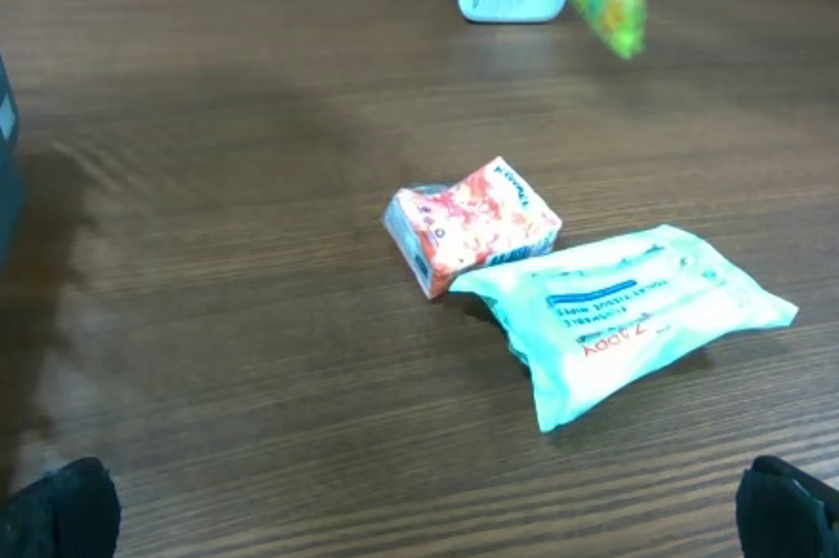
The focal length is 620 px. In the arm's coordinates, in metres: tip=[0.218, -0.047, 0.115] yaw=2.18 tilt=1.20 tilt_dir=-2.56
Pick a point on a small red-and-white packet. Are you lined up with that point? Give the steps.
Small red-and-white packet: at (477, 223)
Going straight down, the gripper lands: below the image
Gap right in the image ≈ 0.028 m
Gap up in the image ≈ 0.172 m
Image right, in the arm's axes = (cos(yaw), sin(yaw)) = (cos(2.18), sin(2.18)) = (-0.572, 0.820)
Image up, in the arm's axes = (-sin(yaw), cos(yaw)) = (-0.820, -0.572)
Move = gap right · image right + gap up · image up = 0.028 · (-0.572, 0.820) + 0.172 · (-0.820, -0.572) = (-0.157, -0.075) m
Goal = tip + move = (0.218, -0.047) + (-0.157, -0.075) = (0.061, -0.122) m
Distance to move = √((-0.157)² + (-0.075)²) = 0.174 m
Lined up (within 0.02 m)? 0.174 ≥ 0.02, so no
